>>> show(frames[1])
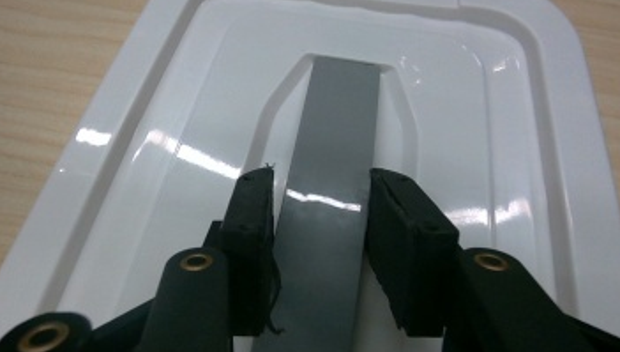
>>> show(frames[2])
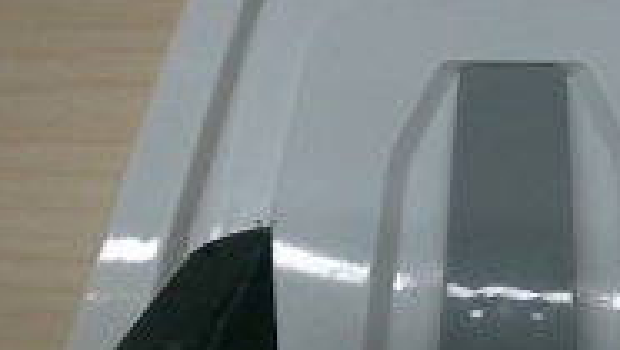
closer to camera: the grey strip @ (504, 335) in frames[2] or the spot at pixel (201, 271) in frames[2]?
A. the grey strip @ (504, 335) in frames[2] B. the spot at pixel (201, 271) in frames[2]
B. the spot at pixel (201, 271) in frames[2]
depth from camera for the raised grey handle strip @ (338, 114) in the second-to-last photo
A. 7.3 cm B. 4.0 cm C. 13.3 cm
C. 13.3 cm
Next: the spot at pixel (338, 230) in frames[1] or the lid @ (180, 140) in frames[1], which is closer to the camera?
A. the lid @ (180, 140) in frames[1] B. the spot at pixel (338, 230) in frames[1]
B. the spot at pixel (338, 230) in frames[1]
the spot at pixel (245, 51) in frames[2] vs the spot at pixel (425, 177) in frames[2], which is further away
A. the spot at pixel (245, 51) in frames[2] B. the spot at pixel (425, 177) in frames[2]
A. the spot at pixel (245, 51) in frames[2]
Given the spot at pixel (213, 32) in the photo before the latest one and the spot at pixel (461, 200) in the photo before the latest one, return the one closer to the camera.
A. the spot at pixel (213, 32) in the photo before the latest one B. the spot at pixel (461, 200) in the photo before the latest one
B. the spot at pixel (461, 200) in the photo before the latest one
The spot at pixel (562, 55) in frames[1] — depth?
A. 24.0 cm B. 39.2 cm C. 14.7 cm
C. 14.7 cm
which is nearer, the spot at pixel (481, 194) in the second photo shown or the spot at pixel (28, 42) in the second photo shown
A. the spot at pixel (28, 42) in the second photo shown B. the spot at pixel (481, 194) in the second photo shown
B. the spot at pixel (481, 194) in the second photo shown
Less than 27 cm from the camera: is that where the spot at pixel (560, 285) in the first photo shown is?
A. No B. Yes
B. Yes
